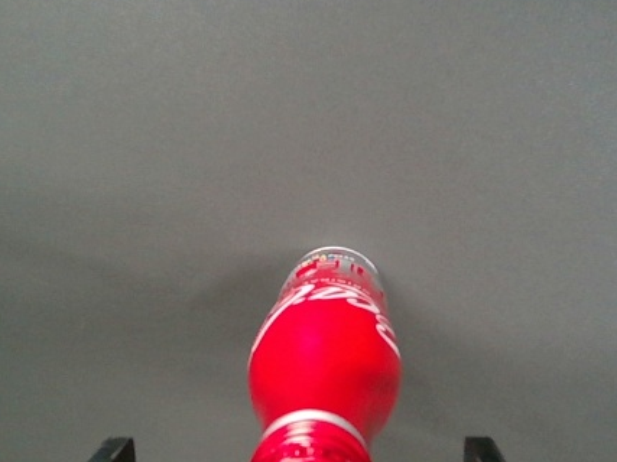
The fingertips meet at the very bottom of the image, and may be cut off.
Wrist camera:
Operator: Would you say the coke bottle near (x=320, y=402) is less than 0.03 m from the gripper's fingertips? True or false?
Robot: True.
